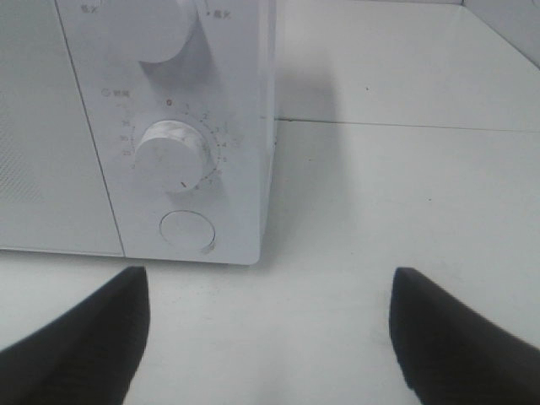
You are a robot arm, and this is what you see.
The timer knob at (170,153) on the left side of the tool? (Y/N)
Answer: Y
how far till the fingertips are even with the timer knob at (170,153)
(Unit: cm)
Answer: 11.0
